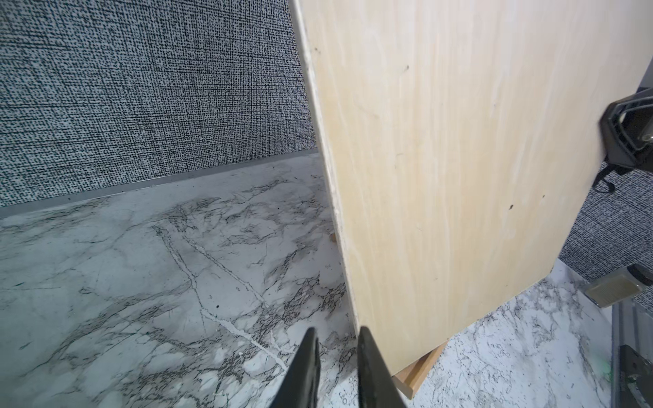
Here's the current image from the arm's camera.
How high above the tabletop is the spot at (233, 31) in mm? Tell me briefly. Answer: Its height is 207 millimeters.
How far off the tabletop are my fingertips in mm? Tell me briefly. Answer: The drop is 222 millimeters.
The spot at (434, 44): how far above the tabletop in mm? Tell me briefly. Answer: Its height is 311 millimeters.
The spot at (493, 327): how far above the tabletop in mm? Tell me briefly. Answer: It's 0 millimeters up.
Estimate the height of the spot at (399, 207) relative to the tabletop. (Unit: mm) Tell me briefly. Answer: It's 244 millimeters up.
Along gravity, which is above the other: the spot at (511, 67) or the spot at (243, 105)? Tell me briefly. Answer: It's the spot at (511, 67).
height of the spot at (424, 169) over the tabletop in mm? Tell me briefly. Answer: It's 262 millimeters up.
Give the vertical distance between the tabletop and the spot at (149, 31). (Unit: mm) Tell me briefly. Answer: It's 193 millimeters up.
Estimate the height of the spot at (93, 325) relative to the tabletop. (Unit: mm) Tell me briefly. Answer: Its height is 0 millimeters.
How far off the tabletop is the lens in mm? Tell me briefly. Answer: It's 320 millimeters up.
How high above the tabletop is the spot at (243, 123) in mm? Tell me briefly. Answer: Its height is 62 millimeters.
